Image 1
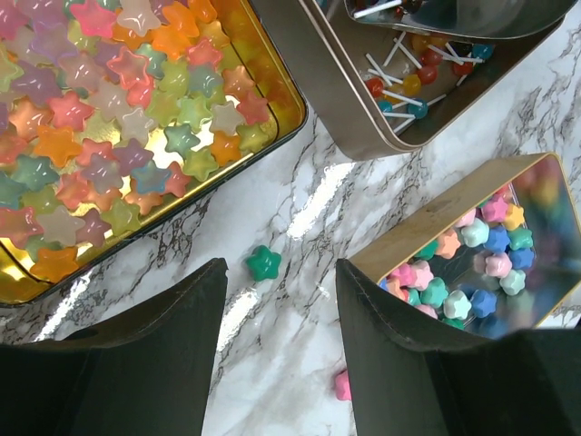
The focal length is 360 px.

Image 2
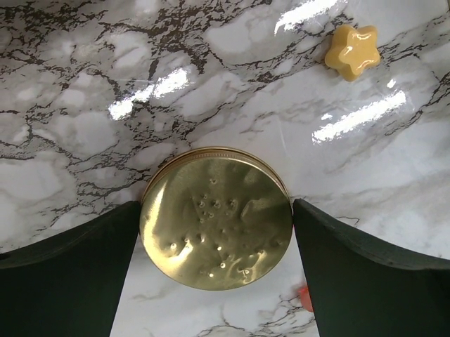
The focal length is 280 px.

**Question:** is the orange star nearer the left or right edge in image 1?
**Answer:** left

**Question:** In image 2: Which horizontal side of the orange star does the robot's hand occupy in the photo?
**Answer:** left

